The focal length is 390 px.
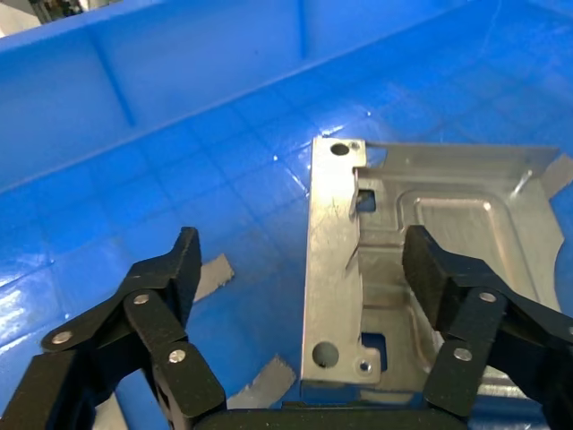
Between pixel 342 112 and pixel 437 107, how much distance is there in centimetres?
7.7

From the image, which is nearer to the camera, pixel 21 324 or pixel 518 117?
pixel 21 324

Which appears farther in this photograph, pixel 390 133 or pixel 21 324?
pixel 390 133

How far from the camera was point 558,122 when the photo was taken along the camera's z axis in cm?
30.2

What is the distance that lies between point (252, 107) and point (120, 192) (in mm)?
130

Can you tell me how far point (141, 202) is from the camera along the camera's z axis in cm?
26.9

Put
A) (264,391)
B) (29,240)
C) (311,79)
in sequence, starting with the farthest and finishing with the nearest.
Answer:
(311,79) > (29,240) > (264,391)

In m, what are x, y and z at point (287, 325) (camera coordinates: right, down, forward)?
(0.001, 0.059, 0.206)

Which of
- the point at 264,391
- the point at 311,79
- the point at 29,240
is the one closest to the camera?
the point at 264,391

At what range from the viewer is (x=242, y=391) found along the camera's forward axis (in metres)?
0.183

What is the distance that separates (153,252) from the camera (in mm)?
241

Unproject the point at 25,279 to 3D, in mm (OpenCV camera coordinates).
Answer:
(-160, 40, 232)

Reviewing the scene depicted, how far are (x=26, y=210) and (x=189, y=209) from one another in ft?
0.393

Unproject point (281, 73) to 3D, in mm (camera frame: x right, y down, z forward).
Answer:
(-5, -127, 353)

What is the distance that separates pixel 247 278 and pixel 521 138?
227 millimetres

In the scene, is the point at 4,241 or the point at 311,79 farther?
the point at 311,79

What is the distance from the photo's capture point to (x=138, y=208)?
0.266 metres

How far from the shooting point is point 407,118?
31.4 cm

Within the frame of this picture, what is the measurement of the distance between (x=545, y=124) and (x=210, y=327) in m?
0.287

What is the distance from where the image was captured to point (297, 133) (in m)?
0.308

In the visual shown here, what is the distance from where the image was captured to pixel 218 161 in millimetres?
292

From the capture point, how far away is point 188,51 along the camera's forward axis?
0.950 ft

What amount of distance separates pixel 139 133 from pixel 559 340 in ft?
0.993
